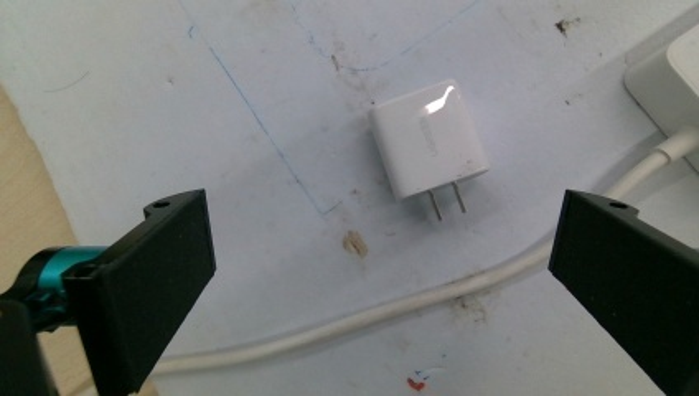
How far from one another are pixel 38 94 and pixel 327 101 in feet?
0.632

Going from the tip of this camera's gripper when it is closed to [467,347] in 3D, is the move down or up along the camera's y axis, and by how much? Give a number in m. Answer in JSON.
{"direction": "down", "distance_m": 0.070}

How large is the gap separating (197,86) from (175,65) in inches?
0.83

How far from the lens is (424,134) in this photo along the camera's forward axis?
173 mm

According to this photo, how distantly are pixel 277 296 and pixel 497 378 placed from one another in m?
0.124

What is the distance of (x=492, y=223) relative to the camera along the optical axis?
19.1cm

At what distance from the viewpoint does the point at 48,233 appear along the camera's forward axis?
223mm

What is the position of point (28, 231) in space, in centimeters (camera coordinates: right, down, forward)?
(-20.3, 2.1, 22.4)

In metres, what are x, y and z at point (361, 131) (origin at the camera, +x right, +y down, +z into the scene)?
(0.007, -0.038, 0.204)

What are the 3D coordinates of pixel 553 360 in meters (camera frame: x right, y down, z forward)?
(0.103, 0.083, 0.181)

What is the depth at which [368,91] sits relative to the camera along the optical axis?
0.675ft

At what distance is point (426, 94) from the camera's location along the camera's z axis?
175 mm

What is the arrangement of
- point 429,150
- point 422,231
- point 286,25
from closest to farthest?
1. point 429,150
2. point 422,231
3. point 286,25

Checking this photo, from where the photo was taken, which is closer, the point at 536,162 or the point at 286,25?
the point at 536,162

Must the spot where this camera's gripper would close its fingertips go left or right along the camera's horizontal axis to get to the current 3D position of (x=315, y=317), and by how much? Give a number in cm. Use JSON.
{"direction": "left", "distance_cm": 2.8}

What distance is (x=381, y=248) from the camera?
196 mm

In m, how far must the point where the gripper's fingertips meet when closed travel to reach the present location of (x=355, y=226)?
0.086

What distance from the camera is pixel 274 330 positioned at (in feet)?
0.653

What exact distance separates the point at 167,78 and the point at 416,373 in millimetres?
227

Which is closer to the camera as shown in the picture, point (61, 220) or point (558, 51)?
point (558, 51)

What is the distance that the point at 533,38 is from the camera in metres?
0.197

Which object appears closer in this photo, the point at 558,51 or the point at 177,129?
the point at 558,51

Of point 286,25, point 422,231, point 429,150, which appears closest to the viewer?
point 429,150

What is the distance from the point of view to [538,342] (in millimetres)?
182

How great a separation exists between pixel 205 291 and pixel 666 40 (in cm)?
28.5

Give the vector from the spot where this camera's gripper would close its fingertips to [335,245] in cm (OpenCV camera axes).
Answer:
(-1.8, 1.9, 8.6)

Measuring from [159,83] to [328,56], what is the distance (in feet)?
0.356
